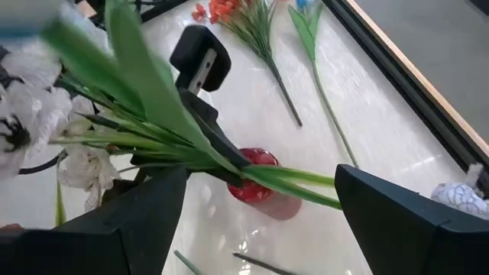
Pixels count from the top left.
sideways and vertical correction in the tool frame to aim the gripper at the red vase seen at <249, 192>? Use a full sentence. In gripper coordinates, pointing the fingers straight at the red vase seen at <249, 192> calls for a shift of 0.5 cm to the left and 6.7 cm down.
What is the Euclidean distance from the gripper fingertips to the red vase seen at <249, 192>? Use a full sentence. The red vase seen at <249, 192> is located 11.2 cm from the end effector's fingertips.
